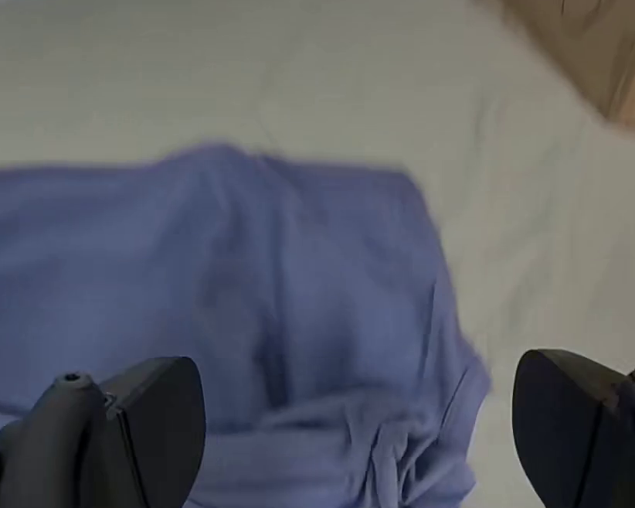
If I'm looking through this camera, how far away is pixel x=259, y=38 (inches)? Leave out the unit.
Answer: 20.6
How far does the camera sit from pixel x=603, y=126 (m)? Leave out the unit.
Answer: 0.406
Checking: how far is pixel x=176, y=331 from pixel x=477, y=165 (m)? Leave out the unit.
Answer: 0.280
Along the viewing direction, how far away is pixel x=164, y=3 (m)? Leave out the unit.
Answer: 0.628
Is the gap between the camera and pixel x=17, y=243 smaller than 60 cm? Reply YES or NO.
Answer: YES
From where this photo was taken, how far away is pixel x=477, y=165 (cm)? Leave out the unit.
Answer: 36.6
